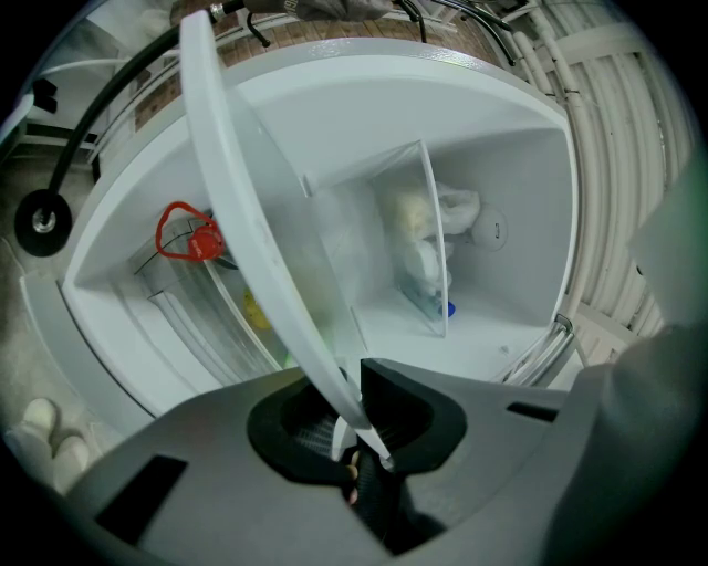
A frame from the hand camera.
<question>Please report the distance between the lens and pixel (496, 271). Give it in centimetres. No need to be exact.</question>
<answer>About 39 cm from the camera.</answer>
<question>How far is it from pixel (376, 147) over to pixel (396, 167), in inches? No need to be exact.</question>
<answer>Looks like 7 in.</answer>
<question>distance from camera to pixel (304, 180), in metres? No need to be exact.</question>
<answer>I'd say 0.28 m.</answer>
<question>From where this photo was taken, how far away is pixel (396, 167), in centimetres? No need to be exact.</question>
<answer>That's 36 cm.</answer>
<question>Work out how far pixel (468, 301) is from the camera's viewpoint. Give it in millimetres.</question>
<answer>The camera is 442 mm from pixel (468, 301).</answer>
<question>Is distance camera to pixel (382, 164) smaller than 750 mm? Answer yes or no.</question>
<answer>Yes</answer>
